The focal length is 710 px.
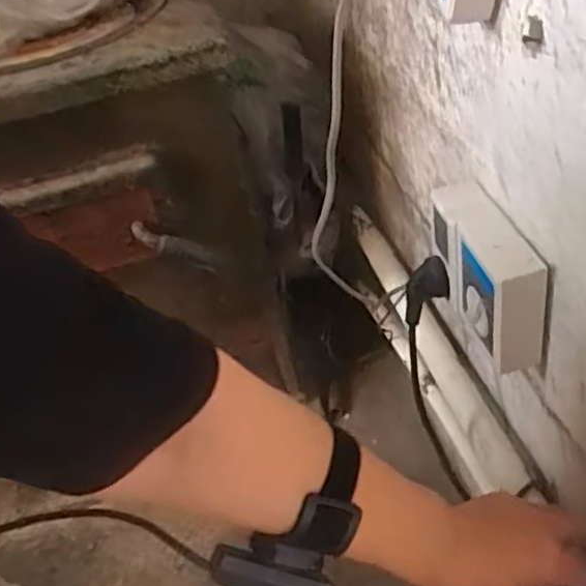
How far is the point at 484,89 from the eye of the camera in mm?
478

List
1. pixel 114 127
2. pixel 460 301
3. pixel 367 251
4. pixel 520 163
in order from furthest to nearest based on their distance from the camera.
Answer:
pixel 367 251, pixel 114 127, pixel 460 301, pixel 520 163

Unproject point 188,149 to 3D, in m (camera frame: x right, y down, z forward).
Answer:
(-0.097, -0.140, 0.708)

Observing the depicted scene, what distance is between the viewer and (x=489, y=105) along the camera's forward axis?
0.474 meters

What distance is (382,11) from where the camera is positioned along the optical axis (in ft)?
2.131

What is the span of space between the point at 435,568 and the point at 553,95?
0.958ft

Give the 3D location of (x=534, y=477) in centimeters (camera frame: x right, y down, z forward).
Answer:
(20.5, 15.7, 57.7)

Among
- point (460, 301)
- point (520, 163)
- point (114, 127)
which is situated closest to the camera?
point (520, 163)

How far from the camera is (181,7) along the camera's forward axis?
669mm

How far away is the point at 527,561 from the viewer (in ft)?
1.413

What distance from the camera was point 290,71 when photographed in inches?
36.15

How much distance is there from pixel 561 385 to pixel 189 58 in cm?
40.4

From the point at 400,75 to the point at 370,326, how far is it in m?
0.409

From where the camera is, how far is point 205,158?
0.711 metres

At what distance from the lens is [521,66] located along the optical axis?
16.13 inches

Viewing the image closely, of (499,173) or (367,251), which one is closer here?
(499,173)

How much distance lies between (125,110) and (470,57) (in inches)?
13.73

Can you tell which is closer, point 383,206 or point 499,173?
point 499,173

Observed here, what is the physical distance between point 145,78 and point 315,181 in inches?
15.07

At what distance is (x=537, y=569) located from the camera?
42.9cm

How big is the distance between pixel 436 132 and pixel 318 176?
0.356 meters

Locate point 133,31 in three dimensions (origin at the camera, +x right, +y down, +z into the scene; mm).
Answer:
(-140, -235, 659)
